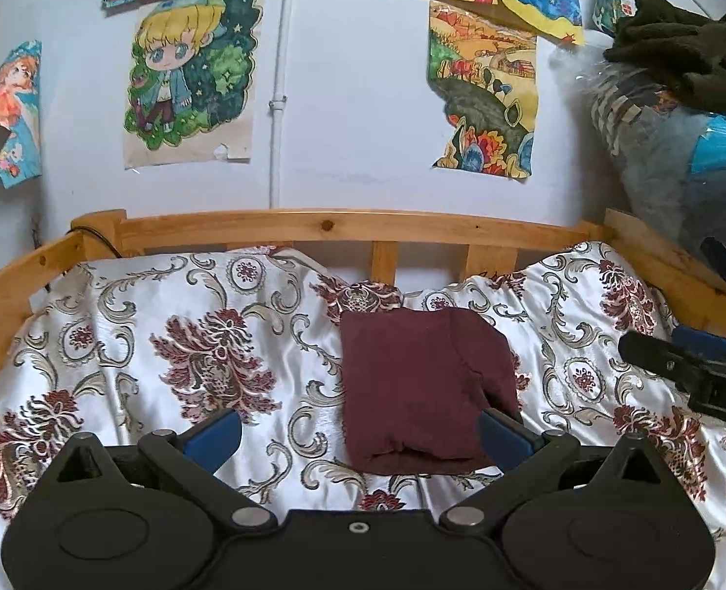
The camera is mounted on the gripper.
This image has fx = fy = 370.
Tell me how far into the scene the folded maroon garment at (424, 387) sits, measured from the camera. Use metres. Answer: 0.38 m
Which is the more distant of the floral bedspread at (160, 348) and point (429, 89)? Answer: point (429, 89)
I want to know how far the folded maroon garment at (424, 387) is from the wooden bed rail at (336, 228). Use metres. Answer: 0.34 m
distance the floral bedspread at (160, 348) and point (477, 127)
Use metres. Answer: 0.67 m
What distance separates point (458, 111) from point (485, 199)? Use metres. Answer: 0.19 m
For this image, determine the depth of the wooden bed rail at (336, 228). Use metres. Answer: 0.62 m
Does the camera see point (458, 111) from a shorter distance than point (536, 341)? (yes/no) Answer: no
Along the viewing direction, how far away is point (328, 132)? Use metres. Answer: 0.62 m
